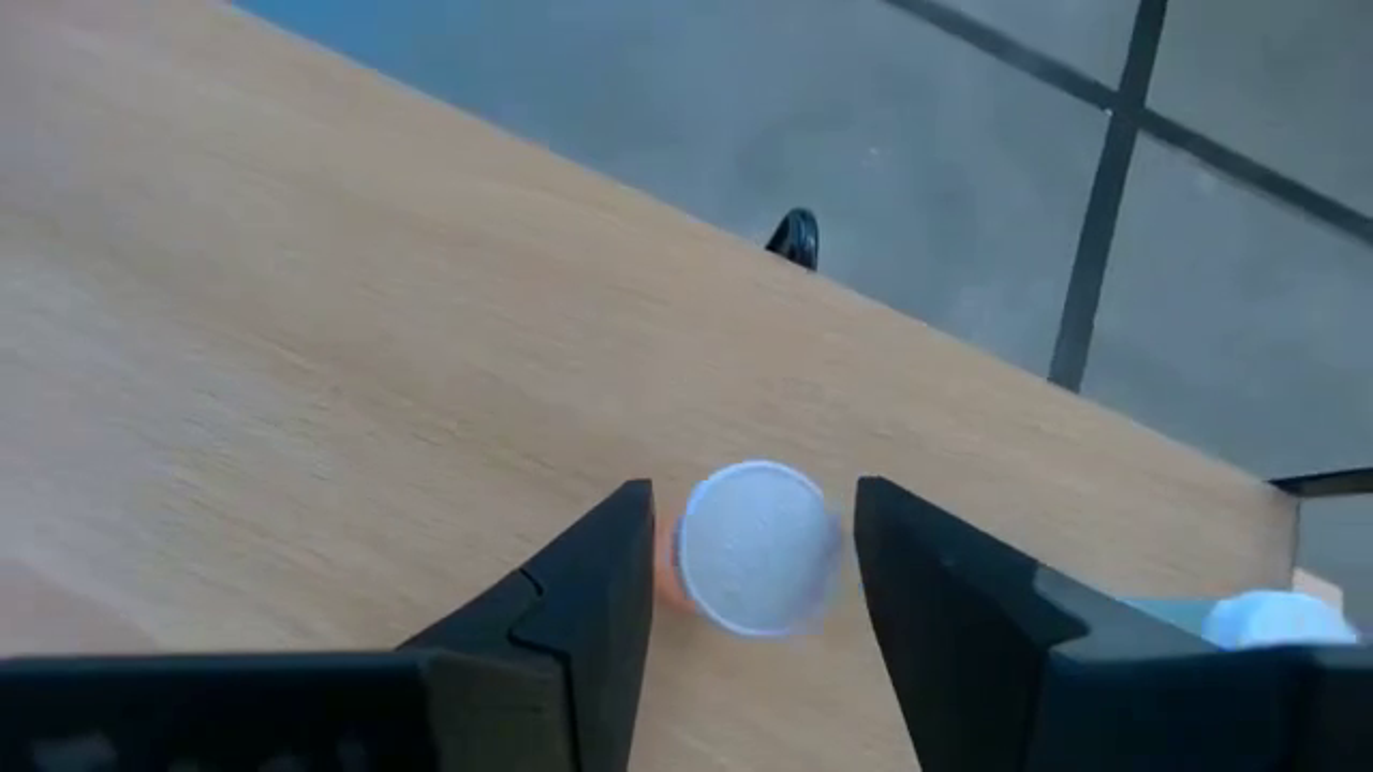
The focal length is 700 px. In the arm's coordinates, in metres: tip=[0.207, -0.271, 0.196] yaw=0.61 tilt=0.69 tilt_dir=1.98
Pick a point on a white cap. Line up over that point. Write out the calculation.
White cap: at (751, 545)
Spot straight below the gripper: (767, 504)
Offset right in the picture ≈ -0.004 m
Offset up in the picture ≈ -0.007 m
Picture right, in the arm's axes = (cos(yaw), sin(yaw)) = (cos(0.61), sin(0.61)) = (0.820, 0.573)
Picture up, in the arm's axes = (-sin(yaw), cos(yaw)) = (-0.573, 0.820)
Move = offset right * picture right + offset up * picture up = -0.004 * (0.820, 0.573) + (-0.007) * (-0.573, 0.820) = (0.001, -0.008) m
Target = tip + move = (0.207, -0.271) + (0.001, -0.008) = (0.208, -0.279) m
Distance to move = sqrt(0.001^2 + (-0.008)^2) = 0.008 m
Lined up before the move (within 0.02 m)? 0.008 < 0.02, so yes
